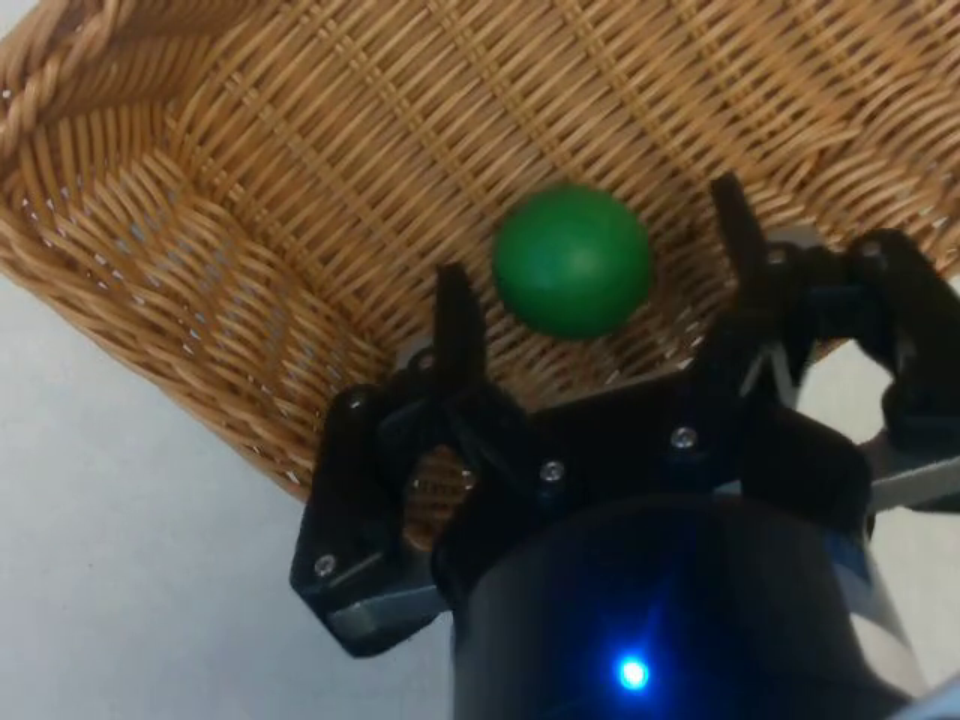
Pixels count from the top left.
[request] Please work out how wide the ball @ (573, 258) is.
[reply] 1.7 inches
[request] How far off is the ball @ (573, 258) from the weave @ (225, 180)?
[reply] 4.2 inches
